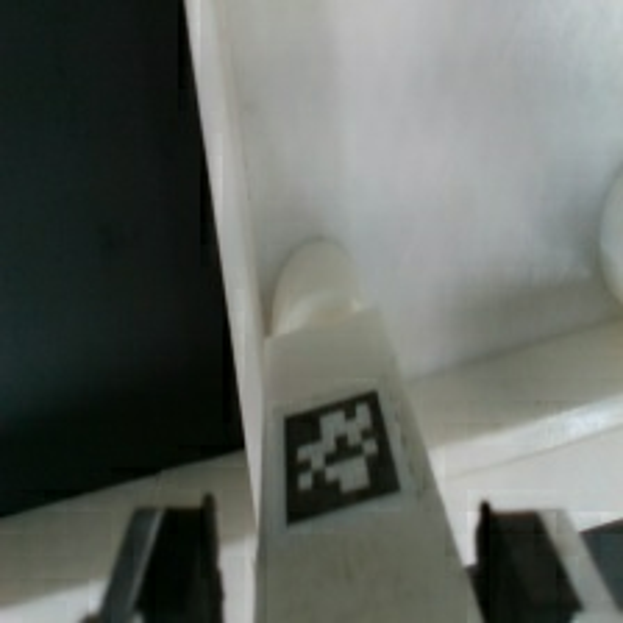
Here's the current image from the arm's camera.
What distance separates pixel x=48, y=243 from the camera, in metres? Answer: approx. 0.142 metres
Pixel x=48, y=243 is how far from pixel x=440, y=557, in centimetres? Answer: approx. 13.3 centimetres
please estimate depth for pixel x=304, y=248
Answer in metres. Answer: approx. 0.147 metres
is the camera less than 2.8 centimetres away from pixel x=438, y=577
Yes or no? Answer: no
